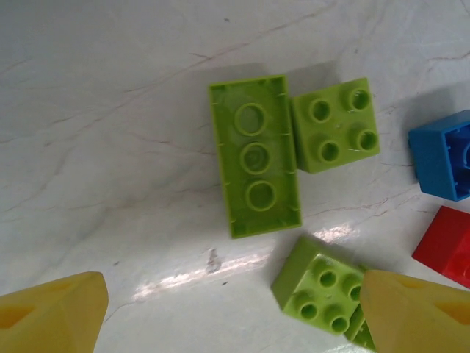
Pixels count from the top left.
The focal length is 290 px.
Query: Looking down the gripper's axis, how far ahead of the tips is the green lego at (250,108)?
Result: ~5.0 cm.
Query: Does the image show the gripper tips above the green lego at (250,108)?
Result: No.
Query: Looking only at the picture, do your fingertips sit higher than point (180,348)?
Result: Yes.
